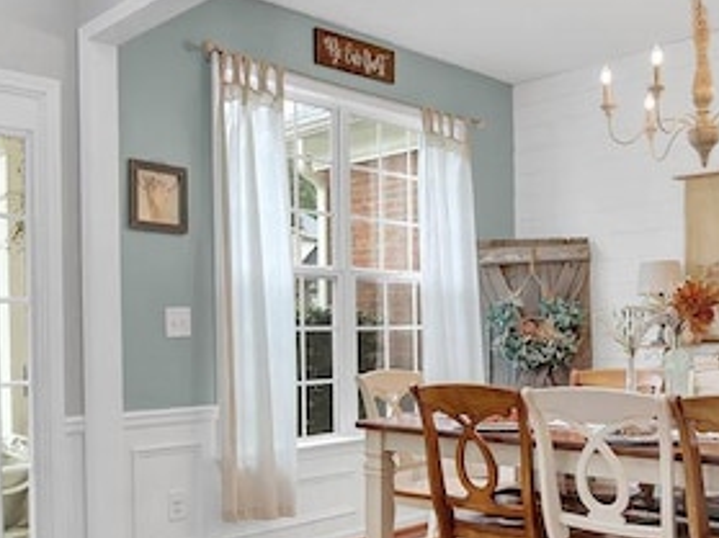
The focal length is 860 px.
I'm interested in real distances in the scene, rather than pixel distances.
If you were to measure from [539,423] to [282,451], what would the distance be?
1685mm

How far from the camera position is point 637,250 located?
5.51 meters

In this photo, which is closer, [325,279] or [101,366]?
[101,366]

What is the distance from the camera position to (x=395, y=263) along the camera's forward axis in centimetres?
522

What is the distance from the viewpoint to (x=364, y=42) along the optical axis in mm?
4995

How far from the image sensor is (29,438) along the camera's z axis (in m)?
3.29

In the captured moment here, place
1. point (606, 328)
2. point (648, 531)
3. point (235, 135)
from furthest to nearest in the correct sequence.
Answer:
1. point (606, 328)
2. point (235, 135)
3. point (648, 531)

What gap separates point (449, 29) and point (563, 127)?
4.08 ft

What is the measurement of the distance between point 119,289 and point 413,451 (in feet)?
4.60

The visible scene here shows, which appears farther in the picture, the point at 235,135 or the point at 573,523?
the point at 235,135

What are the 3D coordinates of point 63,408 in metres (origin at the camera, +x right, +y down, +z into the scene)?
(-1.20, 0.56, 3.35)

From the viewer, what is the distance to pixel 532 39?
5.27 m

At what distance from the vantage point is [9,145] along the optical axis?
3335 mm

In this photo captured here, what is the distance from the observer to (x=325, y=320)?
479cm

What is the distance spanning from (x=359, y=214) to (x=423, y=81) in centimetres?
100

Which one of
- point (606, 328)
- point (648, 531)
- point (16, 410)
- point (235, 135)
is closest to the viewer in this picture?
point (648, 531)

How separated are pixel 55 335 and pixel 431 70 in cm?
308

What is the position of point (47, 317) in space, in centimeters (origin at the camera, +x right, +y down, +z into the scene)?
(-125, 20, 334)

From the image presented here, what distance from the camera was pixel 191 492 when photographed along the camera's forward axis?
385 cm

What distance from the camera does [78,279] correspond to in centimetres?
346

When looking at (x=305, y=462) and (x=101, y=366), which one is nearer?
(x=101, y=366)

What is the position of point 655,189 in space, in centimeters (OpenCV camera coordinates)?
(179, -47, 546)

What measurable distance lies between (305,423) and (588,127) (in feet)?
8.91
